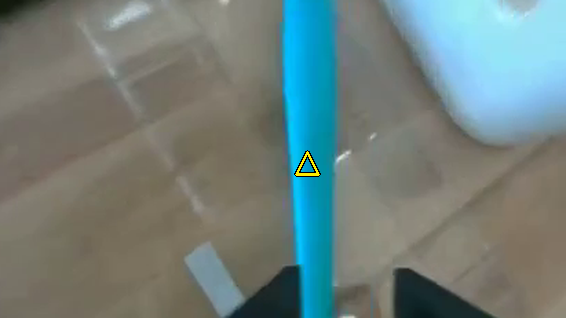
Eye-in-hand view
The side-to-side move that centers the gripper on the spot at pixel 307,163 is 10 millimeters left.
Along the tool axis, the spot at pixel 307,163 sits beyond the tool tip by 46 millimeters.
